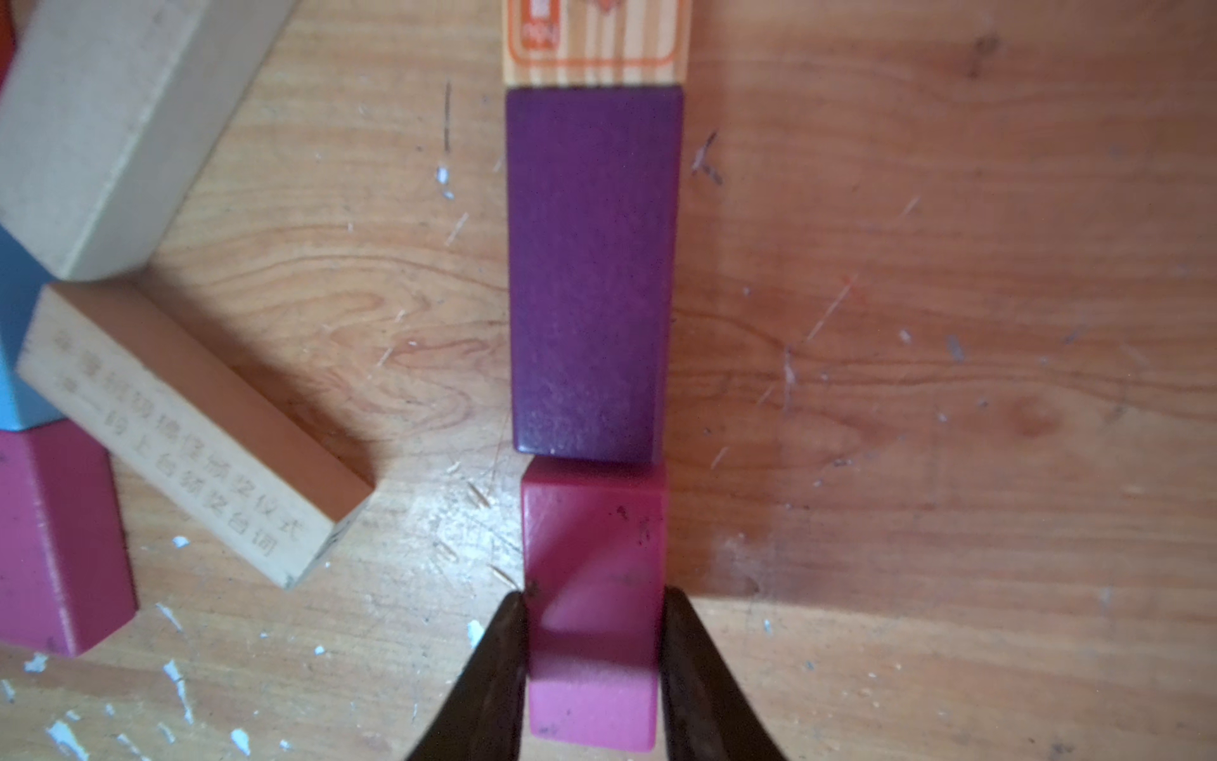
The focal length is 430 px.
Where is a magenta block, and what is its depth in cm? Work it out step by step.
Pixel: (592, 526)
Opposite edges: (525, 603), (662, 605)
Apparent size = sqrt((662 - 525)**2 + (605 - 603)**2) = 137 px
True size ~ 2.7 cm
Distance from the camera = focal length * true size / apparent size = 430 * 2.7 / 137 = 8.5 cm
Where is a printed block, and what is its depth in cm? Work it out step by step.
Pixel: (596, 46)
Opposite edges: (503, 44), (688, 44)
Apparent size = 688 - 503 = 185 px
True size ~ 2.9 cm
Distance from the camera = focal length * true size / apparent size = 430 * 2.9 / 185 = 6.7 cm
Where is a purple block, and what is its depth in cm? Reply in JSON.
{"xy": [592, 264], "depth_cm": 7.3}
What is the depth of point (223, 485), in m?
0.095
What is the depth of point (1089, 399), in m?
0.082
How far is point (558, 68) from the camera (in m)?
0.067
